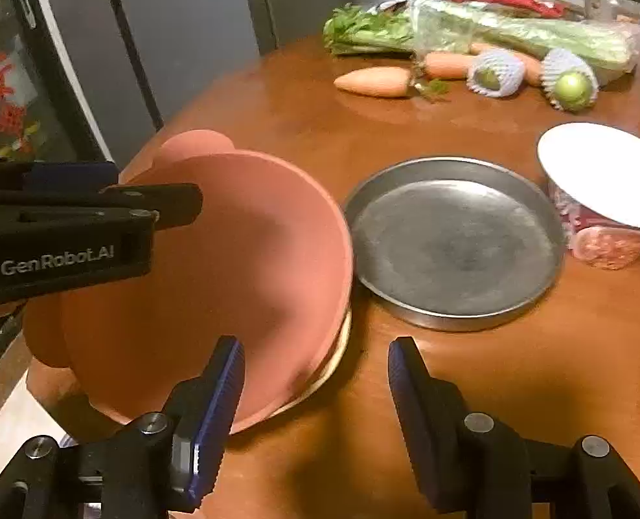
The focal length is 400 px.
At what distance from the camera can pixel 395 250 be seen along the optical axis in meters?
0.24

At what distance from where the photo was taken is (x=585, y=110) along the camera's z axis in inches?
13.35

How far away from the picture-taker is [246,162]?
0.693ft

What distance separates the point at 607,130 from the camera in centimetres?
21.8

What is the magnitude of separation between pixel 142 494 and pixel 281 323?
0.474 ft

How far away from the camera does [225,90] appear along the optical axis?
47.3cm

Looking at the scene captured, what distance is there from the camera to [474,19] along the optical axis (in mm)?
371

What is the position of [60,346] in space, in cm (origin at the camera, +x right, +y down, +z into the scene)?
(-11.7, 4.1, 15.1)

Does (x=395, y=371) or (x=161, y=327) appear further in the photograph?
(x=161, y=327)

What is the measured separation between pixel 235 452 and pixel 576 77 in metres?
0.42

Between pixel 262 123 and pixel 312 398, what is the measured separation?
0.964 feet

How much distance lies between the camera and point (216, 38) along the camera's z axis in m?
0.88

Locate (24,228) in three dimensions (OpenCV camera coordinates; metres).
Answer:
(-0.071, -0.007, 0.077)

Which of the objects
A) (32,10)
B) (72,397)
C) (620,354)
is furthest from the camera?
(32,10)

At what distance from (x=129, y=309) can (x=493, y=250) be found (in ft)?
0.69

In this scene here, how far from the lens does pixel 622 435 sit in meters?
0.14

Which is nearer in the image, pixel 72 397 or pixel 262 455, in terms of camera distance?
pixel 262 455

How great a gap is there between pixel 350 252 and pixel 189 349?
0.10 meters

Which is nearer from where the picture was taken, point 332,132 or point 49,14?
point 332,132

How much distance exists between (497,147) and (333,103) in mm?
179

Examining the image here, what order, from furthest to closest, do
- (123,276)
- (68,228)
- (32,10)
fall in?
(32,10)
(123,276)
(68,228)

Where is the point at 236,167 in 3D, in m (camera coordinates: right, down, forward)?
(-0.046, -0.050, 0.212)

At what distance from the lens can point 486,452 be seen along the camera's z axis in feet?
0.22
